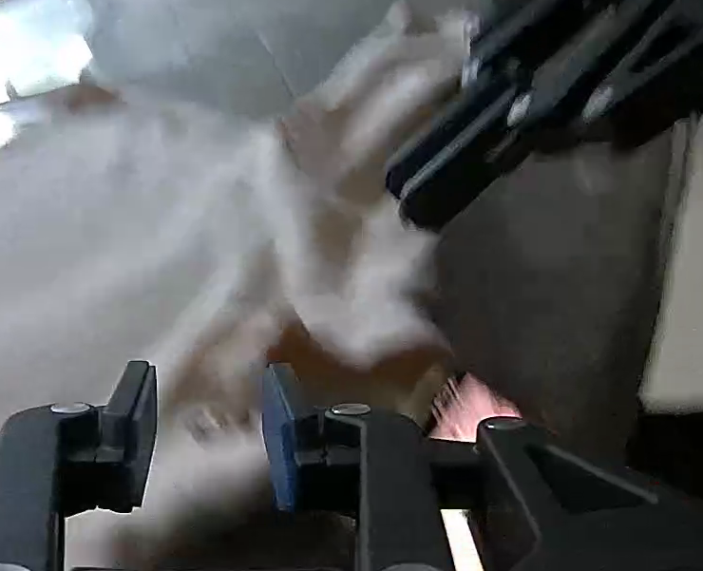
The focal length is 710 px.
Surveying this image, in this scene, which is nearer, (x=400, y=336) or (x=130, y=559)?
(x=130, y=559)

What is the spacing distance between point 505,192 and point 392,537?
28.9 cm

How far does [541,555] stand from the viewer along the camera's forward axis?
0.236 ft

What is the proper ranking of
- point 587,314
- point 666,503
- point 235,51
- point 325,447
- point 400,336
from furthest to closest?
point 235,51 > point 587,314 > point 400,336 > point 325,447 > point 666,503

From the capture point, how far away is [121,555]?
18.5 cm

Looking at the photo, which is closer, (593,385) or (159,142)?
(593,385)

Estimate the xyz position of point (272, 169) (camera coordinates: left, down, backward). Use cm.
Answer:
(4.0, -5.9, -35.9)

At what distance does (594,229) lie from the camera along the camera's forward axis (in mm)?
322

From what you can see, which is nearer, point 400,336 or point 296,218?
point 400,336

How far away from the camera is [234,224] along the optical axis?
331 mm

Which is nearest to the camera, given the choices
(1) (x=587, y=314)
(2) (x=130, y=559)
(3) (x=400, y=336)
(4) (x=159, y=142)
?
(2) (x=130, y=559)

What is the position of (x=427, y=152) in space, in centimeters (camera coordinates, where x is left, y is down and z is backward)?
(-2.5, -4.2, -22.6)

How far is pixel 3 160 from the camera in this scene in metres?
0.400

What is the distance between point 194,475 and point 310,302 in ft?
0.301

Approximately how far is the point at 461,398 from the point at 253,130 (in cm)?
24.1

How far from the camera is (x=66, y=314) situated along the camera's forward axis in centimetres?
28.5

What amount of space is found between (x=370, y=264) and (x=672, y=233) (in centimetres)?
15.2

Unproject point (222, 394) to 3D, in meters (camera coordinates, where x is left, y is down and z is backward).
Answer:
(0.042, 0.037, -0.235)

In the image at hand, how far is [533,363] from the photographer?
0.261 m

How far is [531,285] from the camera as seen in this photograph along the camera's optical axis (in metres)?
0.295

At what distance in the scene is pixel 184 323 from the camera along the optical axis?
0.908ft

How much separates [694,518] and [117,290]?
0.873 feet
